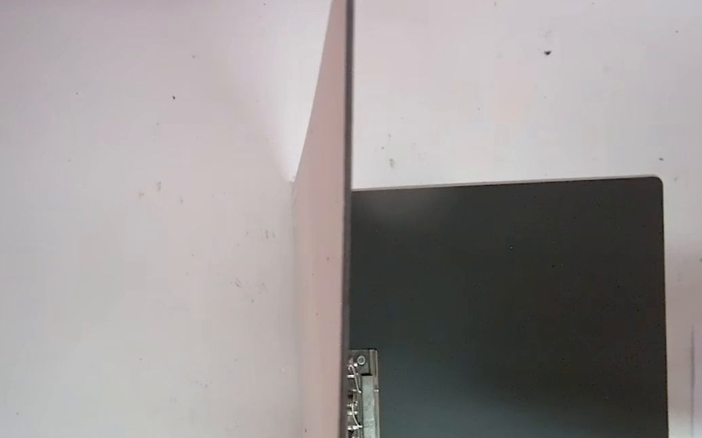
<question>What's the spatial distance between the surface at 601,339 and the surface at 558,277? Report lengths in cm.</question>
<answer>about 5.0 cm</answer>
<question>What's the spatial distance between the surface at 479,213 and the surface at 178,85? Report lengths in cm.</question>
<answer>about 22.6 cm</answer>
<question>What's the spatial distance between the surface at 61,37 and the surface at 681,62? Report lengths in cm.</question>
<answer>about 42.9 cm</answer>
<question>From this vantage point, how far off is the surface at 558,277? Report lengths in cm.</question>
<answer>about 32.1 cm</answer>
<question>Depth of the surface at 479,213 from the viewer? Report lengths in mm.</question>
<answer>about 324 mm</answer>
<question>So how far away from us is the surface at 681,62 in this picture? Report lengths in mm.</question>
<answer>about 341 mm</answer>
